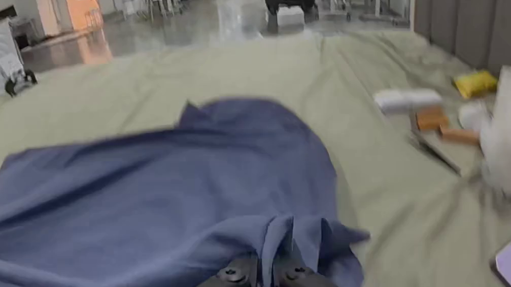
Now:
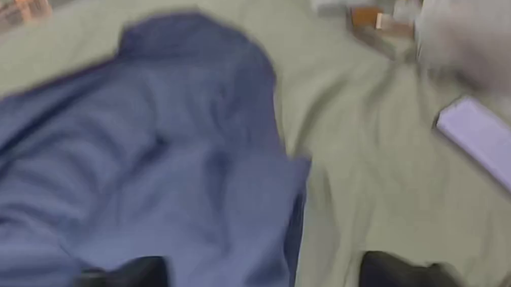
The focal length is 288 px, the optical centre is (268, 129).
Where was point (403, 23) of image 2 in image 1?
[468, 134]
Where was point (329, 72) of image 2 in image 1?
[393, 196]
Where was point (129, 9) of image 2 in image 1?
[190, 79]
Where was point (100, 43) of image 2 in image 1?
[159, 112]
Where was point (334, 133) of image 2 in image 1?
[394, 275]
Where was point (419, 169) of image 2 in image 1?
out of view
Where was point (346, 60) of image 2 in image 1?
[410, 179]
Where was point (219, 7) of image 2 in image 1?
[280, 93]
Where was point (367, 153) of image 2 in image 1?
out of view
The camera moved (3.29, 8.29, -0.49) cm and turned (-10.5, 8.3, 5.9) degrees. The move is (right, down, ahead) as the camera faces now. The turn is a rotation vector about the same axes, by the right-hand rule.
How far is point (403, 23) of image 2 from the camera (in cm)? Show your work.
Match in image 1: (468, 134)
Lens distortion: too large to triangulate
Depth ~ 46.7 cm
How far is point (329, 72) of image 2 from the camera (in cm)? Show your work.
Match in image 1: (393, 196)
Lens distortion: too large to triangulate
Depth ~ 37.8 cm
